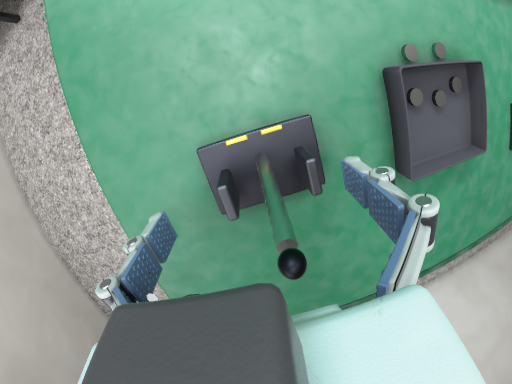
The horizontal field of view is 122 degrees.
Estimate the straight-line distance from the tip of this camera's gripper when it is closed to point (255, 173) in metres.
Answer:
0.18

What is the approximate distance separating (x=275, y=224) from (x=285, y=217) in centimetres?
1.2

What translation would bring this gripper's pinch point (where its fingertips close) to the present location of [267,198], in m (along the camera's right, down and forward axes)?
(0.013, 0.000, 0.065)

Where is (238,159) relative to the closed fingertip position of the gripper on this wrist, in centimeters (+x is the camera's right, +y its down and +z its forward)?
(-2.3, -5.3, 16.4)

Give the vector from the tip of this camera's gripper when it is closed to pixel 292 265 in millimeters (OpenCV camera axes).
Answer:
(27, 45, -12)

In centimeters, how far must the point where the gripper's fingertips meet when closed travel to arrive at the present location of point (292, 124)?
18.6

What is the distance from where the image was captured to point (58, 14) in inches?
8.77

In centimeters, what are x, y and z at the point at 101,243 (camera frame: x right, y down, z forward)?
(-100.0, 33.3, 130.5)

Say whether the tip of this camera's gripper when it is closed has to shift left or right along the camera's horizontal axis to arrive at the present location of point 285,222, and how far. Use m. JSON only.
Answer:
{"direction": "right", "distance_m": 0.026}

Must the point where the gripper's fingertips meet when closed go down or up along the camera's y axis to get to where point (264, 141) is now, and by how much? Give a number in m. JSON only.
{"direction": "up", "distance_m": 0.077}

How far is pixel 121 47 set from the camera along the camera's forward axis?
0.881 feet

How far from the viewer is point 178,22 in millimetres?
264

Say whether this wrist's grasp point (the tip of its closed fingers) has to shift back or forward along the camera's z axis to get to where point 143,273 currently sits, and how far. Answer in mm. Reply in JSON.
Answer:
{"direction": "back", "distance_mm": 47}

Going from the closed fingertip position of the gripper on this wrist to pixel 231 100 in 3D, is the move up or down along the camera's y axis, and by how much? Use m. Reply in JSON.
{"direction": "up", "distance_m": 0.134}

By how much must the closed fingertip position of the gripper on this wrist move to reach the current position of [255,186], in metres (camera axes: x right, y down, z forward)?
(0.001, -0.015, 0.182)

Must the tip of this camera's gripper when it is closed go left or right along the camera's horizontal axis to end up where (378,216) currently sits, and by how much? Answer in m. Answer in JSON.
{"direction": "right", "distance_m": 0.069}

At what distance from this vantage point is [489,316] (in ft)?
3.51

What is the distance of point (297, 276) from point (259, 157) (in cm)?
18.7

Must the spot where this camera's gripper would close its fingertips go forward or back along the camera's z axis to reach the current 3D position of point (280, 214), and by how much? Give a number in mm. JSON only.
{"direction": "forward", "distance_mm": 36}
